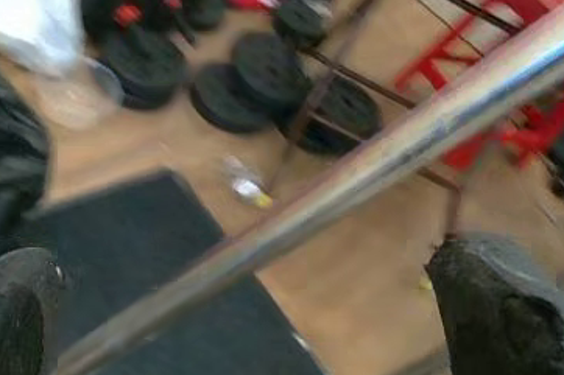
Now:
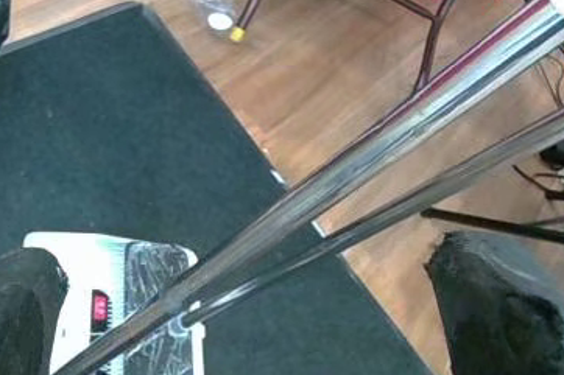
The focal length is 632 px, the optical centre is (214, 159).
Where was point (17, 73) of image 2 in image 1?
[53, 231]
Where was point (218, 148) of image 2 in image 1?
[242, 309]
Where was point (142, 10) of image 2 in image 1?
[172, 175]
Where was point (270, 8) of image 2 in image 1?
[294, 176]
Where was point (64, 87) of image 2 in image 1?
[96, 246]
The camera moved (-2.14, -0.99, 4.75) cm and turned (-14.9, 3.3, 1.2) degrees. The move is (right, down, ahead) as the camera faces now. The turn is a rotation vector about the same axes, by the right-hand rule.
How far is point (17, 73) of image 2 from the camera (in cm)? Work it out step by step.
Same point in image 1: (53, 231)
Lens distortion: small
Without the rotation = (53, 231) rotated by (14.9, -3.3, -1.2) degrees = (13, 69)
Parallax in x = 13 − 17 = -4 px, too small to triangulate
Depth ≈ 101.1 cm
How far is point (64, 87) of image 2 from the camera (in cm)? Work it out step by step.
Same point in image 1: (96, 246)
Lens distortion: small
Without the rotation = (96, 246) rotated by (14.9, -3.3, -1.2) degrees = (58, 84)
Parallax in x = 58 − 64 = -6 px, too small to triangulate
Depth ≈ 103.8 cm
